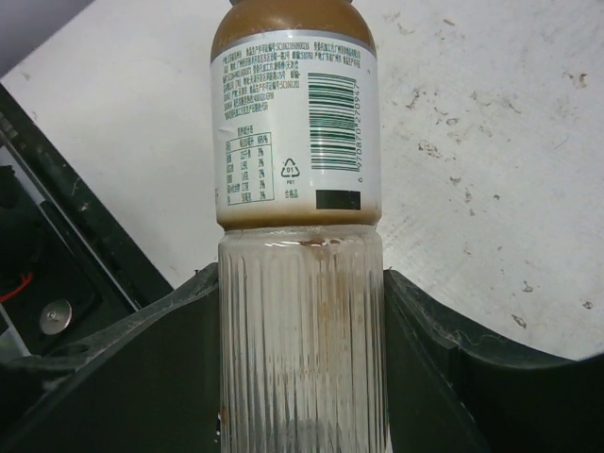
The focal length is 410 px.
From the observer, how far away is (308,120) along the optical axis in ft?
0.34

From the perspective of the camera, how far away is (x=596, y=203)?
285mm

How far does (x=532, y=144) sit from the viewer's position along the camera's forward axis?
313 mm

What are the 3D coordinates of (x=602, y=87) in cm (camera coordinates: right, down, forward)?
(24.0, -11.1, 31.7)

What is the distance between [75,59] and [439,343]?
54.7 cm

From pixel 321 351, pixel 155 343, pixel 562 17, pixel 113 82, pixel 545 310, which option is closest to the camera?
pixel 155 343

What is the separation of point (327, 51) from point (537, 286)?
243 mm

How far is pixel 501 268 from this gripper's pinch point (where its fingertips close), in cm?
19.4

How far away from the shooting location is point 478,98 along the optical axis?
0.34 m

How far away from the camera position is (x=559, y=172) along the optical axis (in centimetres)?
30.0

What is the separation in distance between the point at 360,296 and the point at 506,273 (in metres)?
0.22

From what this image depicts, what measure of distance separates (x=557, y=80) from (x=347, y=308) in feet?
1.09

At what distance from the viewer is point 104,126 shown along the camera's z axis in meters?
0.43

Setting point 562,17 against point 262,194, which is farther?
point 562,17

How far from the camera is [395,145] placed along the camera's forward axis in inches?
13.39

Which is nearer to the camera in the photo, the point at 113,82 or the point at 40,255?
the point at 40,255

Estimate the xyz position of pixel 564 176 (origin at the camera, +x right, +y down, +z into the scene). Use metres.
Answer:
(0.196, -0.038, 0.298)

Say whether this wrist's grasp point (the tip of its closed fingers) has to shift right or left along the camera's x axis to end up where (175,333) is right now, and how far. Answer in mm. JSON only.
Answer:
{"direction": "left", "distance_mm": 28}

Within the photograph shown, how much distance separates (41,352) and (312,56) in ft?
1.14

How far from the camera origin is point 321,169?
4.13 inches

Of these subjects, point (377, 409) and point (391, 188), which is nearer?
point (377, 409)

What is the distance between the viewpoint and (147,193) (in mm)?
383

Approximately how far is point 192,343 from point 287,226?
3.9 cm

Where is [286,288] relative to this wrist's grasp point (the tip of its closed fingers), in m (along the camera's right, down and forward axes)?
(-0.005, -0.003, -0.048)

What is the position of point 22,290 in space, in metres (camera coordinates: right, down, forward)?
(-0.243, 0.055, 0.359)

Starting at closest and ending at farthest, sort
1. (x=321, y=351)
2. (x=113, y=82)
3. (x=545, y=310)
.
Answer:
(x=321, y=351), (x=545, y=310), (x=113, y=82)

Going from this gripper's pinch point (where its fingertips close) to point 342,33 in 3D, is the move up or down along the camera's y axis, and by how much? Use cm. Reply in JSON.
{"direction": "up", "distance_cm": 7.0}
